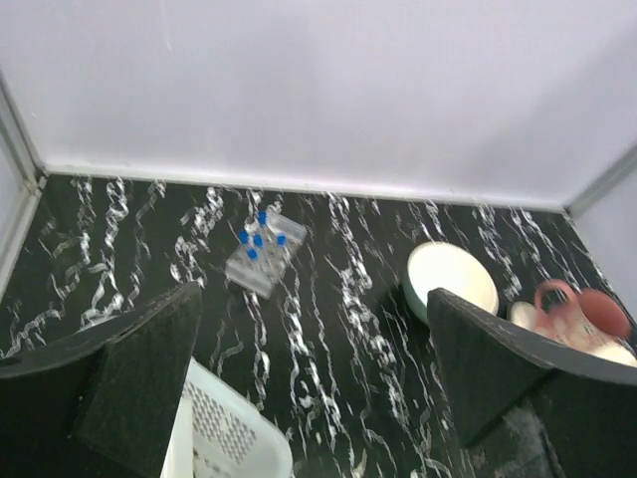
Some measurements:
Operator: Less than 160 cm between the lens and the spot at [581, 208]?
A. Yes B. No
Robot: A.
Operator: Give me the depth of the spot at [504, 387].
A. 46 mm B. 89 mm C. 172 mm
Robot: B.
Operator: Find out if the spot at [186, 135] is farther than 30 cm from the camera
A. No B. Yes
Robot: B.
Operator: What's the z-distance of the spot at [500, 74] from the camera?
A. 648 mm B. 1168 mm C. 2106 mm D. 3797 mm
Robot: A.
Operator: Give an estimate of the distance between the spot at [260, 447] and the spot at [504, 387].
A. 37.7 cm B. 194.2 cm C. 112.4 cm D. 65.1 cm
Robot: A.
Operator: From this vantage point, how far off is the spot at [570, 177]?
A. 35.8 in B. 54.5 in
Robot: A.
